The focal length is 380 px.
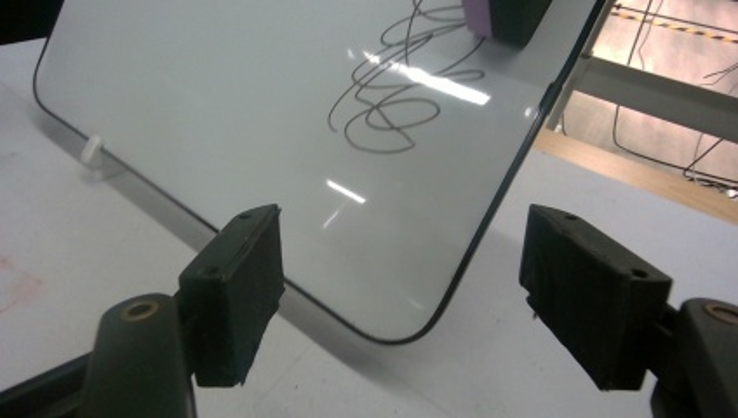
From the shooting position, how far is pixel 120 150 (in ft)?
0.91

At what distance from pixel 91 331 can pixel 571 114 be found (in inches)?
81.40

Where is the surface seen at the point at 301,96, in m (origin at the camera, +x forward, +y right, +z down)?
(0.221, -0.039, -0.065)

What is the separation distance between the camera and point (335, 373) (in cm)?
20.6

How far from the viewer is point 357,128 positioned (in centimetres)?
20.5

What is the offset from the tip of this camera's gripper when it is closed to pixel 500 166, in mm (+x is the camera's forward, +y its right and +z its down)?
(64, 53, -26)

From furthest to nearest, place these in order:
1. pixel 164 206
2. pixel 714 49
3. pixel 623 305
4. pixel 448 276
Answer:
pixel 714 49 > pixel 164 206 > pixel 448 276 > pixel 623 305

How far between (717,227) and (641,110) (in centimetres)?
139.7

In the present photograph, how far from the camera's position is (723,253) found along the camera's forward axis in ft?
1.01

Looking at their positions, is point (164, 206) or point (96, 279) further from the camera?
point (164, 206)

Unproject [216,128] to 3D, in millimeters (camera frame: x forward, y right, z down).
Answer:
(243, -98, -52)

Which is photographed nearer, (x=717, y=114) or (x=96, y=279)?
(x=96, y=279)

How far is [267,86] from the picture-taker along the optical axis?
0.23 metres

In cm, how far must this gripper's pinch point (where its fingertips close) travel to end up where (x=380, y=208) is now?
8.4

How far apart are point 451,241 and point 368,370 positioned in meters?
0.09

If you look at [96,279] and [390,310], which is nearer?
[390,310]

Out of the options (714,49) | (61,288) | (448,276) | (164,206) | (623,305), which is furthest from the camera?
(714,49)

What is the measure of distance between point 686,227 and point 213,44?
409mm

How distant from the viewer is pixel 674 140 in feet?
5.70

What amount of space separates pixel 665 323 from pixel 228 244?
8.5 cm

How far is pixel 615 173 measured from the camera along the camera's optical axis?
1.364 ft

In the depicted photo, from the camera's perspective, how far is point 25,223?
261 millimetres

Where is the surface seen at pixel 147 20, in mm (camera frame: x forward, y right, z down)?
(279, -164, -140)

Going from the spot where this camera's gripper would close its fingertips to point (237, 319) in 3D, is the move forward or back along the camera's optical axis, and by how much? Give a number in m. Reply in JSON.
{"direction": "back", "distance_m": 0.041}

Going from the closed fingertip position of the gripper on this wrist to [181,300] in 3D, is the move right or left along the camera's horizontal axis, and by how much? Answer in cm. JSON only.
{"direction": "left", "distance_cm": 4.2}

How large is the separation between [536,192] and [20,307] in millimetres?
382

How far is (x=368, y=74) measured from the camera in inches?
8.09
